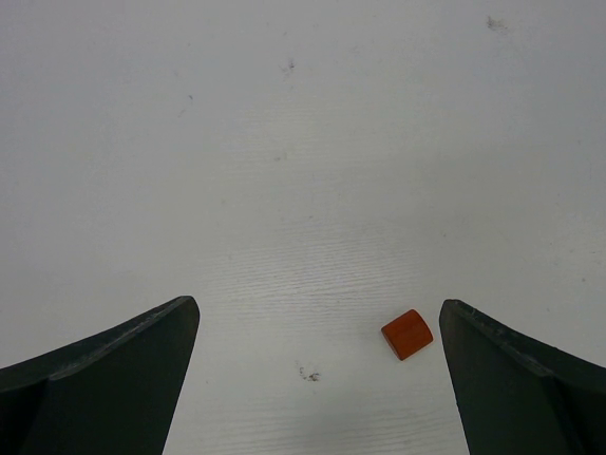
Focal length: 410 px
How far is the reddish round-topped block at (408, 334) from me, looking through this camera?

The reddish round-topped block at (408, 334) sits about 30.8 cm away.

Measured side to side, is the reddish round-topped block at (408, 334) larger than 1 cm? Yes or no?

yes

